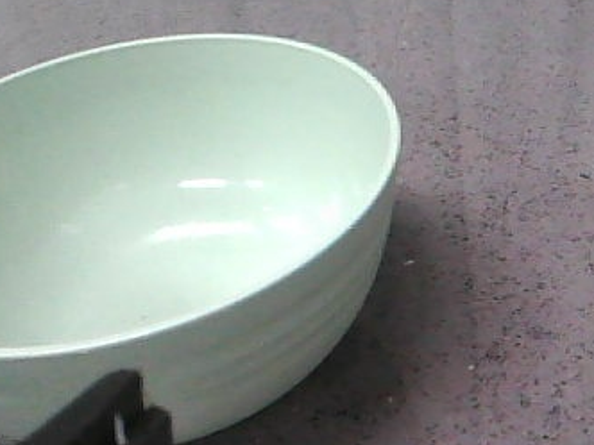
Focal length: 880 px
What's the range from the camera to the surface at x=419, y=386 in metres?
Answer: ~0.34 m
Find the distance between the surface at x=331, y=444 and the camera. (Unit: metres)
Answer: ~0.33 m
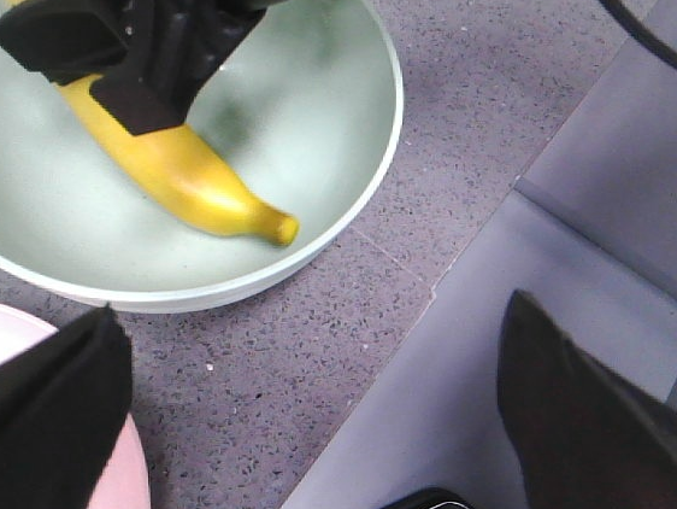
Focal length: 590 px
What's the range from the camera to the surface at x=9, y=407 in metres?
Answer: ~0.07 m
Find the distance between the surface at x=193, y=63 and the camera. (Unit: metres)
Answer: ~0.16 m
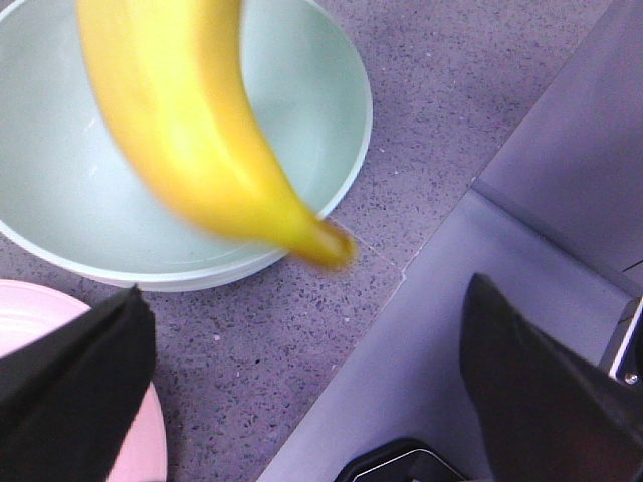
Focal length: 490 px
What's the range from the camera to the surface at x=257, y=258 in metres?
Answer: ~0.21 m
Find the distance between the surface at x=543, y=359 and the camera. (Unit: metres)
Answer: ~0.08 m
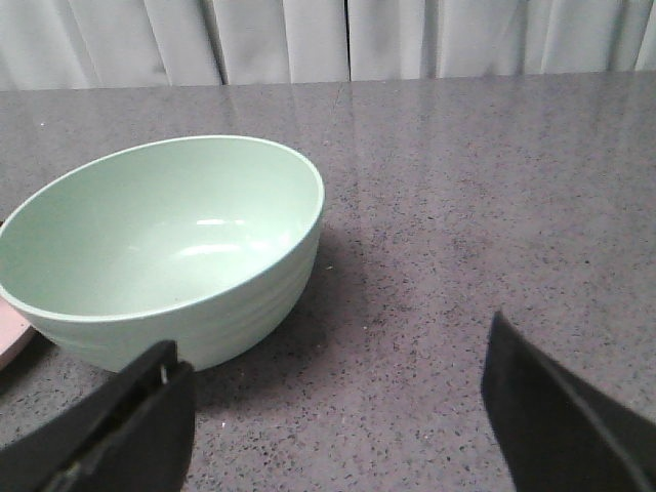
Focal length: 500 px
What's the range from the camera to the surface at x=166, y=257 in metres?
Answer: ~0.40 m
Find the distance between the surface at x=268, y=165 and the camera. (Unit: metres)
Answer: ~0.38 m
